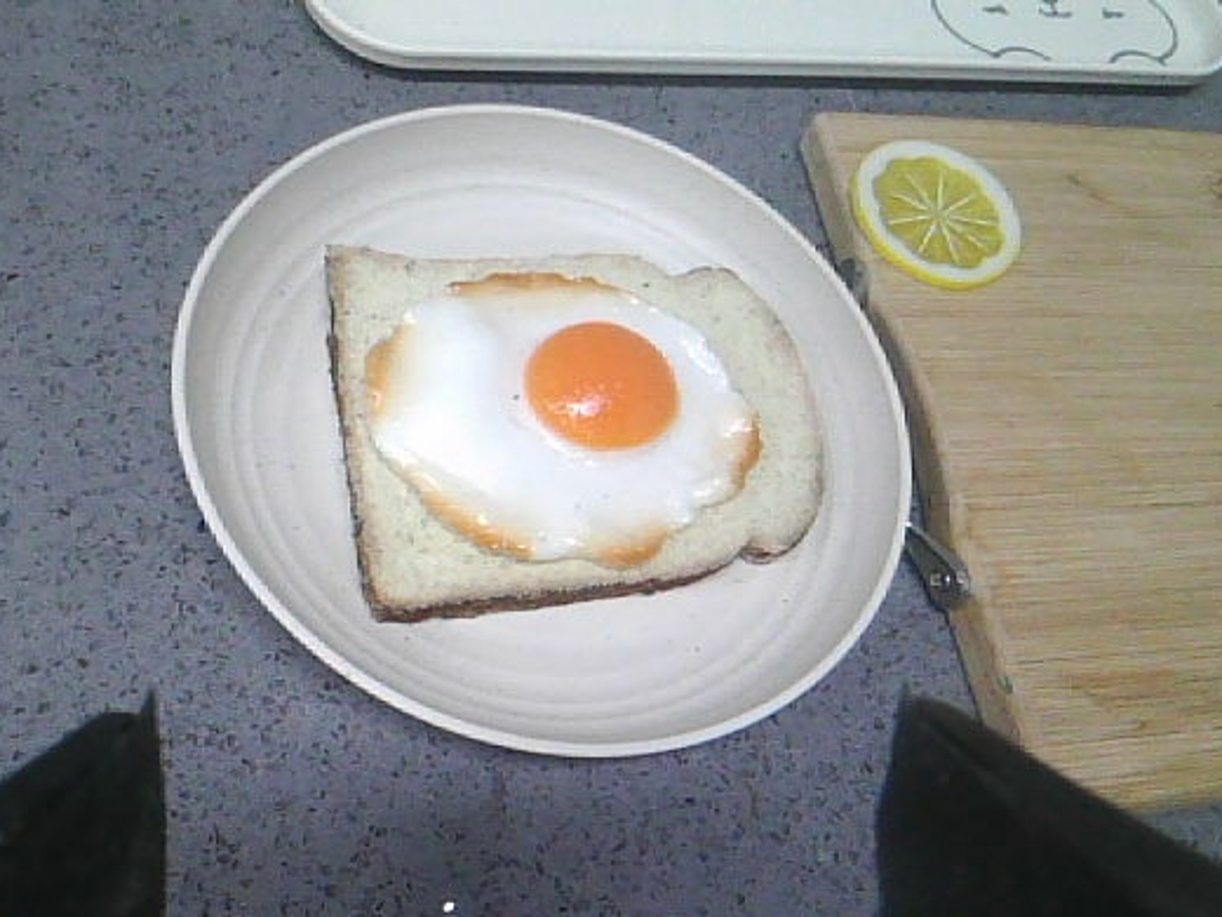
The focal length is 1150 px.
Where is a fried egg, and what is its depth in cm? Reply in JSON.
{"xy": [567, 422], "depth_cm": 30.2}
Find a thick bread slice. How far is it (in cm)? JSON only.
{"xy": [419, 570], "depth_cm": 28.4}
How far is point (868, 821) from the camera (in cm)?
29.6
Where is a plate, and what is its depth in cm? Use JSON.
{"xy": [675, 668], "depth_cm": 29.8}
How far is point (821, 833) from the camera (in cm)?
29.3
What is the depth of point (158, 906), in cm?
10.0
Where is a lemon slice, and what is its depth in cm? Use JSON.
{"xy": [931, 210], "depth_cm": 38.4}
